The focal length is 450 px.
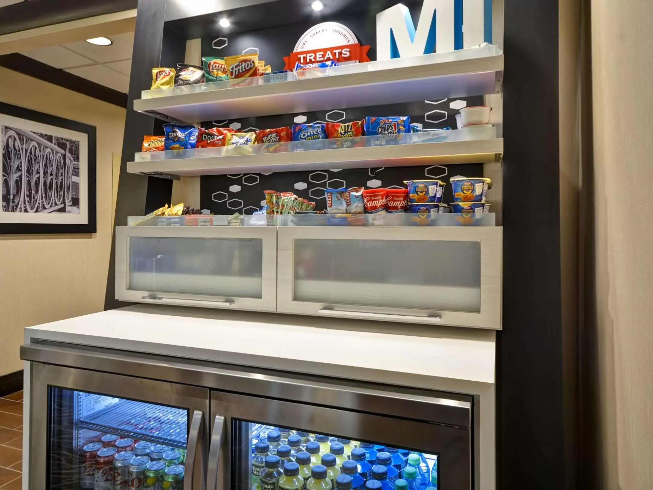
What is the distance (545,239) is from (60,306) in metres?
3.90

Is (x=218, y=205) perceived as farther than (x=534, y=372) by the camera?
Yes

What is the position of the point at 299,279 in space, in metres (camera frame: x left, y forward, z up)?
(0.10, 1.61, -0.12)

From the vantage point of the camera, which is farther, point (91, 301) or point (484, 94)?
point (91, 301)

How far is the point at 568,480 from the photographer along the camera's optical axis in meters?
1.39

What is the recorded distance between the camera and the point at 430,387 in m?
1.04

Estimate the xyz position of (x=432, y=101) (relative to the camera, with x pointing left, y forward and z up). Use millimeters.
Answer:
(-398, 1695, 537)

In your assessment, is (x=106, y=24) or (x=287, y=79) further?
(x=106, y=24)

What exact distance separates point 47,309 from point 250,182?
9.21ft

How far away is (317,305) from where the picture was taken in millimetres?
1568

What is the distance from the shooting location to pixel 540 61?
56.5 inches

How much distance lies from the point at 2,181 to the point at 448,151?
3374mm

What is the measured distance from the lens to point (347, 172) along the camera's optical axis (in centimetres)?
181

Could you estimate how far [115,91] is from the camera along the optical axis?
4182mm

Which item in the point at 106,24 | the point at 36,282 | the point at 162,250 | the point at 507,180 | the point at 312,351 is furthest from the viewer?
the point at 36,282

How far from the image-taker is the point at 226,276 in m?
1.72

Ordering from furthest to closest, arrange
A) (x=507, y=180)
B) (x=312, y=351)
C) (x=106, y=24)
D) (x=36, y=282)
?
(x=36, y=282), (x=106, y=24), (x=507, y=180), (x=312, y=351)

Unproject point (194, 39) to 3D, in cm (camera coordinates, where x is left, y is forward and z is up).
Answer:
(60, 204, 94)

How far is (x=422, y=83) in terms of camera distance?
1.53m

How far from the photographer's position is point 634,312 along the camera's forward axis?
0.92m

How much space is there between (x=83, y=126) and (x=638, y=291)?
428 cm

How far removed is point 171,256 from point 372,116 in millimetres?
977

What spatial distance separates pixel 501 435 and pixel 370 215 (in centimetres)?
82
